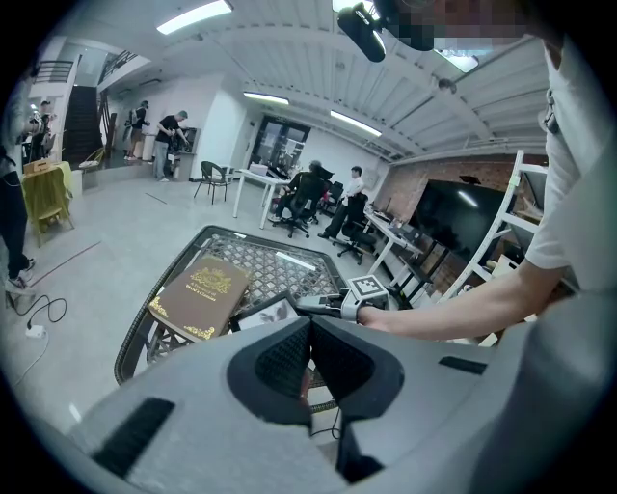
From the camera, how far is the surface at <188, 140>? 8ft
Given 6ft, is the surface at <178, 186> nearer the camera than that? no
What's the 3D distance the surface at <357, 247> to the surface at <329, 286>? 8ft
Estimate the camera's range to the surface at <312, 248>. 8ft
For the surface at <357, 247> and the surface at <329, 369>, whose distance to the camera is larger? the surface at <357, 247>
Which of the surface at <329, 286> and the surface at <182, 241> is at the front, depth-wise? the surface at <329, 286>
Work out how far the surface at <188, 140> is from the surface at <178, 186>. 4ft
